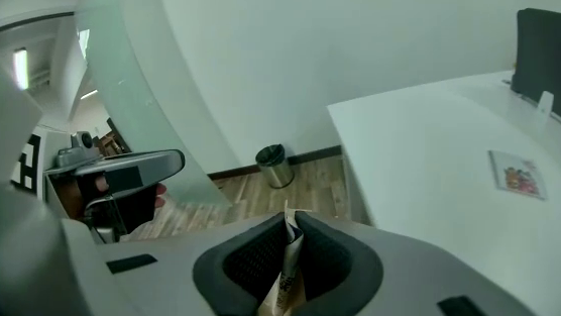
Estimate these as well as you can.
The round metal trash can near (271, 162) is roughly 217mm across.
The longest visible dimension of the round metal trash can near (271, 162) is 367mm.
Looking through the camera, the round metal trash can near (271, 162) is about 1118mm away.
